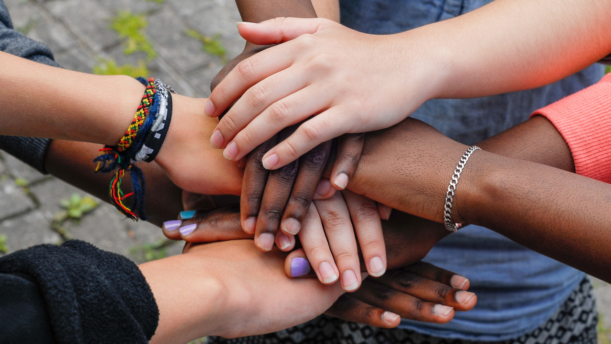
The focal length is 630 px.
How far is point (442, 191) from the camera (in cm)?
44.3
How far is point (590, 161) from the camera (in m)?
0.45
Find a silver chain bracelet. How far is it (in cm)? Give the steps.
Position in the image: (453, 188)
Opposite edges: (445, 228), (469, 147)
Size in the image = √((469 − 445)² + (228 − 147)²) = 84 px
True size ≈ 6.0 cm
Distance from the camera = focal length × true size ÷ size in the image = 630 × 6.0 ÷ 84 = 45.0 cm
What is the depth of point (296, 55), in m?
0.44
